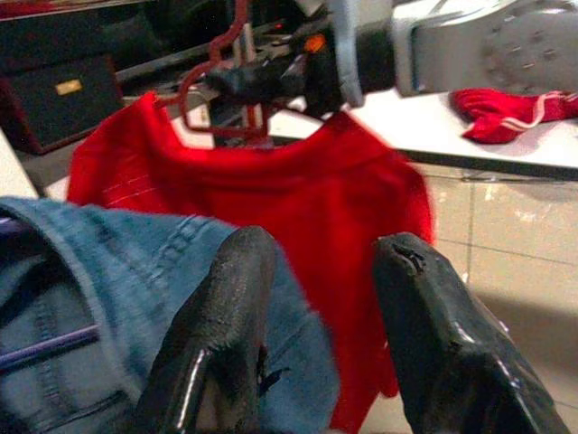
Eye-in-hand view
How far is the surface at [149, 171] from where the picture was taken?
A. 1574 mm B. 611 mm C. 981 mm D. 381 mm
D
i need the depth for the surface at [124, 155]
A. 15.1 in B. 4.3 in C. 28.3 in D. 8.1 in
A
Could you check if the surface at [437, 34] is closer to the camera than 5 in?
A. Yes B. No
B
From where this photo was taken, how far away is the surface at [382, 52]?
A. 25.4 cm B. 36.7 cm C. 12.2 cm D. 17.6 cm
A
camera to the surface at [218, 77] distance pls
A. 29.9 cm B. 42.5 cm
A
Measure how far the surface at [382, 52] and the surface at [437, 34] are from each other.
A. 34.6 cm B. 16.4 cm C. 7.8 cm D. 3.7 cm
D
